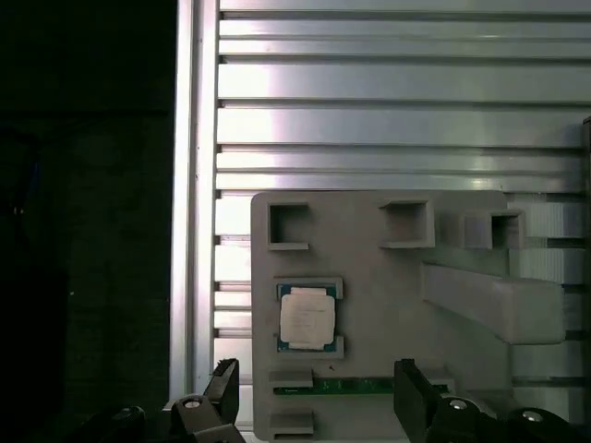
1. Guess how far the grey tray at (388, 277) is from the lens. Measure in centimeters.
It's roughly 30.7 centimeters from the lens.
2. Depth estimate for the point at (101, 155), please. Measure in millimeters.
I'd say 1161 millimeters.
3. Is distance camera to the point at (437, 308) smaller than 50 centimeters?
Yep
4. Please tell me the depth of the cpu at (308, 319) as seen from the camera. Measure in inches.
About 11.5 inches from the camera.
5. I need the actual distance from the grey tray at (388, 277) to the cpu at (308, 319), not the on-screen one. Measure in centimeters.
About 7.6 centimeters.
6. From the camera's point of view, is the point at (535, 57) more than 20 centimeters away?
Yep
